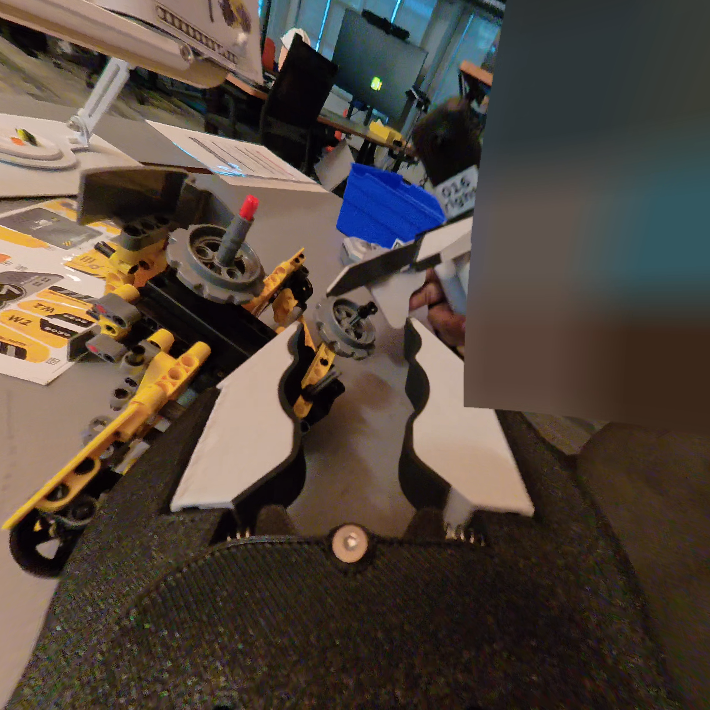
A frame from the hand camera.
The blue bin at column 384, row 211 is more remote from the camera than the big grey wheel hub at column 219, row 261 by thirty-five centimetres.
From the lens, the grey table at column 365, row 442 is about twenty-two centimetres away.
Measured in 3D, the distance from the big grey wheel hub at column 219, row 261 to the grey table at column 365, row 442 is sixteen centimetres.
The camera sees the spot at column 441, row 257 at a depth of sixteen centimetres.
